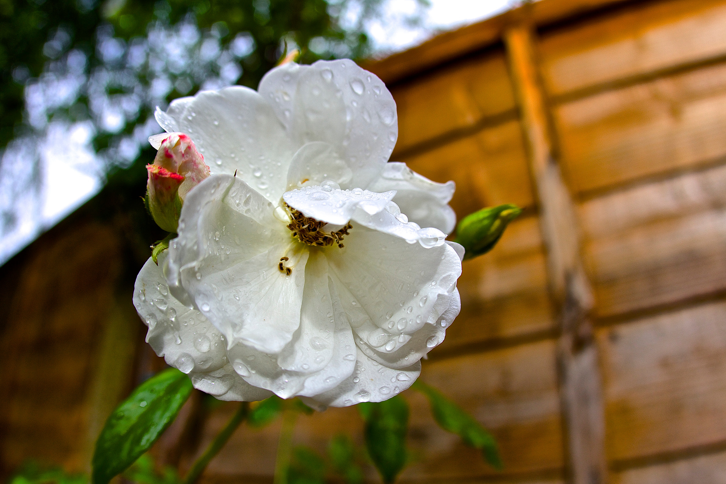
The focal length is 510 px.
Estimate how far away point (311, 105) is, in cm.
12.4
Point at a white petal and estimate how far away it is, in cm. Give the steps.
Position in the image: (236, 263)
Endpoints: (201, 183), (275, 352)
Size in the image = sqrt((275 - 201)**2 + (352 - 183)**2) = 184 px
Real size ~ 4.0 cm
Distance from the camera = focal length * real size / size in the image = 510 * 4.0 / 184 = 11.1 cm
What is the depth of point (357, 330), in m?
0.121
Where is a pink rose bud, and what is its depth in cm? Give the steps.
Position in the image: (173, 178)
Endpoints: (160, 226), (185, 134)
Size in the image = sqrt((185 - 160)**2 + (226 - 134)**2) = 95 px
Real size ~ 2.0 cm
Distance from the camera = focal length * real size / size in the image = 510 * 2.0 / 95 = 10.7 cm
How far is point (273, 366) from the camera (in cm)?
10.9
